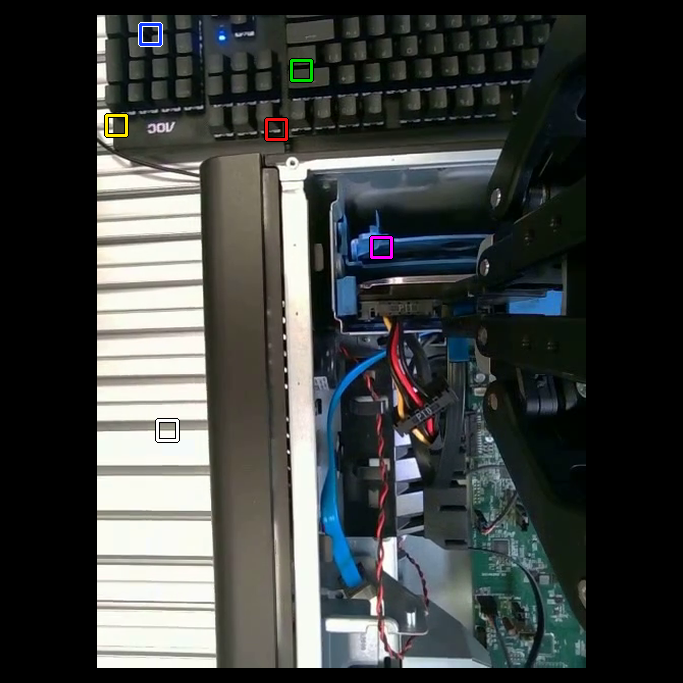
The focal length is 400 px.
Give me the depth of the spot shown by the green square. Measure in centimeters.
about 30.4 centimeters
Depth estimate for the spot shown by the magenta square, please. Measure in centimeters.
about 19.9 centimeters
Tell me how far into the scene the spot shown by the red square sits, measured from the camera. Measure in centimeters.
about 31.5 centimeters
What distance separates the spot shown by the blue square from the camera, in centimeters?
about 31.4 centimeters
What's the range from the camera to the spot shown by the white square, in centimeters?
about 35.4 centimeters
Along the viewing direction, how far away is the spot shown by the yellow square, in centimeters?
about 32.7 centimeters
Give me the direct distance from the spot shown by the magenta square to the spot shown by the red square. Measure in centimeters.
about 18.2 centimeters
